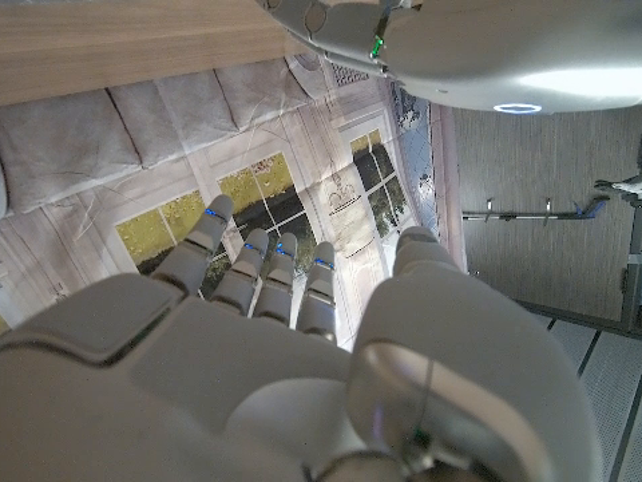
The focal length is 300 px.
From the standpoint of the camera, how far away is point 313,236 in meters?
0.66

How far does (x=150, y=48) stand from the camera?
35.8 cm

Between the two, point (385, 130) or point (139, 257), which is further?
point (385, 130)

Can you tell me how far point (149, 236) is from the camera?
495 millimetres

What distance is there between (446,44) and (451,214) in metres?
1.03

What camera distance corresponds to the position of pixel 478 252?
2140 millimetres

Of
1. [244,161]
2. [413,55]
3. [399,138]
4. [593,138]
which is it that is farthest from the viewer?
[593,138]

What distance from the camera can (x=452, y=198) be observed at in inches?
42.38

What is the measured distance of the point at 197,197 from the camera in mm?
540

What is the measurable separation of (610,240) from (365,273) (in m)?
1.51

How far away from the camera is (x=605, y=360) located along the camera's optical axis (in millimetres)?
1622

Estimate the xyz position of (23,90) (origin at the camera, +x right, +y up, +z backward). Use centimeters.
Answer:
(-36.9, 17.2, -33.7)

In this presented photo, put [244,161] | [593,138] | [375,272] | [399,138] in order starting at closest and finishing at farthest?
[244,161] → [375,272] → [399,138] → [593,138]

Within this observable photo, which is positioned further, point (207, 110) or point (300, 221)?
point (300, 221)

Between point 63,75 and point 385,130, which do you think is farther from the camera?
point 385,130

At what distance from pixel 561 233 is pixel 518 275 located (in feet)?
1.20

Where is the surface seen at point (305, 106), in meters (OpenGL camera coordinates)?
(-0.037, 0.271, -0.660)

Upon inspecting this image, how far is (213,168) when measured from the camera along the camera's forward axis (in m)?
0.55

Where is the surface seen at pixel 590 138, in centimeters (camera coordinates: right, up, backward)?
(122.3, 43.0, -152.0)

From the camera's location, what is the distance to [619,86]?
0.416 feet

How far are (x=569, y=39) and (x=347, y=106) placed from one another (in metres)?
0.66

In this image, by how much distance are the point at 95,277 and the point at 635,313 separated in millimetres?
2281

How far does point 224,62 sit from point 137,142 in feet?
0.65
